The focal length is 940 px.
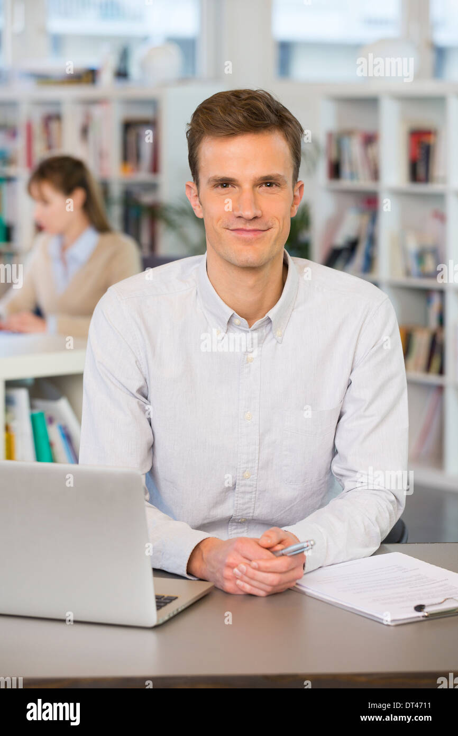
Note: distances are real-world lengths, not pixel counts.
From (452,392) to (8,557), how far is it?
3.57 m

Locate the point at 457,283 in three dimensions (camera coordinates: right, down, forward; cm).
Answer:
(108, -40, 443)

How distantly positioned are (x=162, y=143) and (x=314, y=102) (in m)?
0.89

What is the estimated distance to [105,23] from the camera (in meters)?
5.98

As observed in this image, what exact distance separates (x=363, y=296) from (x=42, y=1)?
5.11 metres

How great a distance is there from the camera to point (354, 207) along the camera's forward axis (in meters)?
5.11

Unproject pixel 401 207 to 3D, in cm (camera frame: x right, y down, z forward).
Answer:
(88, -82, 480)

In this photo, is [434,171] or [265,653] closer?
[265,653]

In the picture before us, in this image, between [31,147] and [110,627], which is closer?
[110,627]

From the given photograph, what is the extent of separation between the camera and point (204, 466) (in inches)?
68.8

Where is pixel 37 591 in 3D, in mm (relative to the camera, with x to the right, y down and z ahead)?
(-256, 299, 1262)

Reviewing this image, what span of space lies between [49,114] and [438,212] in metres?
2.81

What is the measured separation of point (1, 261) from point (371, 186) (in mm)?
2889

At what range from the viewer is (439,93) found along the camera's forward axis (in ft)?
14.5

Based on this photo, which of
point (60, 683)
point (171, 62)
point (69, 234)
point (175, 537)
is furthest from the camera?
point (171, 62)

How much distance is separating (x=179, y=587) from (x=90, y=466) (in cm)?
28

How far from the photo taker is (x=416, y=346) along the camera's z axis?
4.72 m

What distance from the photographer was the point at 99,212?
13.7ft

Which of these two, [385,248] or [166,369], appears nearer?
[166,369]

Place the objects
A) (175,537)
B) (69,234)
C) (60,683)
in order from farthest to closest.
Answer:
(69,234)
(175,537)
(60,683)

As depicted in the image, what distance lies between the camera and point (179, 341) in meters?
1.78

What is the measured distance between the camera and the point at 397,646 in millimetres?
1185

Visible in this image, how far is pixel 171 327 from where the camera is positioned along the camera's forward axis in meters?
1.79
